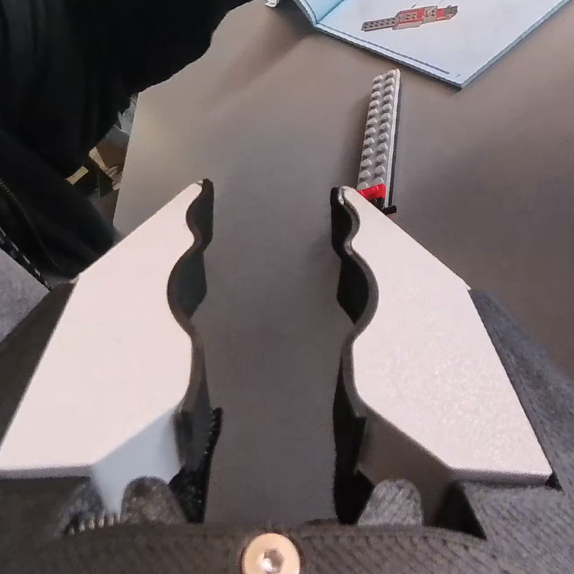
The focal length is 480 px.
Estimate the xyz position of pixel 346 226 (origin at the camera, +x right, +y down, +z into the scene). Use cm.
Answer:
(1.5, -1.6, 12.1)

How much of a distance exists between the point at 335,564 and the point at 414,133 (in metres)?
0.224

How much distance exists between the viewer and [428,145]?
0.231 meters

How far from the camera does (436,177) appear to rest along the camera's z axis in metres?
0.217

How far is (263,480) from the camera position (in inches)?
7.34

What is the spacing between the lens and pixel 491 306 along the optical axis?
0.305 ft

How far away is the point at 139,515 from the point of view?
0.199 feet

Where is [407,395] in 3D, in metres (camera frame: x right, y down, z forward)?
(0.018, 0.016, 0.077)

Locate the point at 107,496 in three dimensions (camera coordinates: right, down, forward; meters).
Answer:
(-0.024, 0.027, 0.067)

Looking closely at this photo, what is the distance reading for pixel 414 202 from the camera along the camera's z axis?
217 millimetres

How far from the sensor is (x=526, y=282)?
168mm

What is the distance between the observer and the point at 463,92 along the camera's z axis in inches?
9.32

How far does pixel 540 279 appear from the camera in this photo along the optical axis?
0.166 metres
